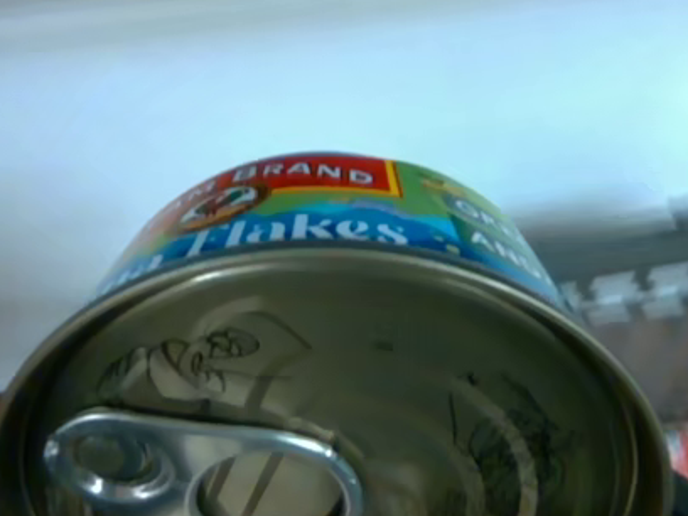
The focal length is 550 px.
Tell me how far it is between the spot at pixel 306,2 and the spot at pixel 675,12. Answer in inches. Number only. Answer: 9
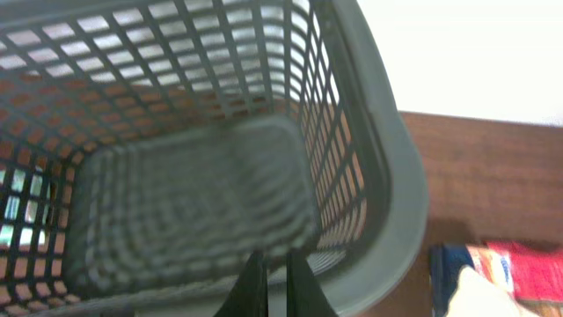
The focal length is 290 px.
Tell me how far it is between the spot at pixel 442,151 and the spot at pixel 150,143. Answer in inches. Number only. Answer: 18
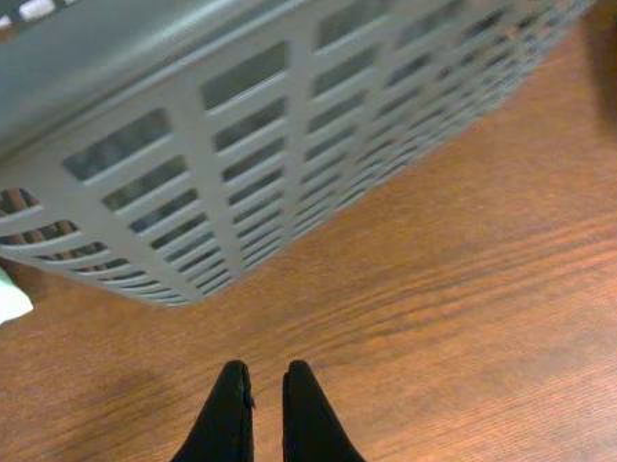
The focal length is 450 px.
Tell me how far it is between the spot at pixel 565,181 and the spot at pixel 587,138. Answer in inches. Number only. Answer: 2
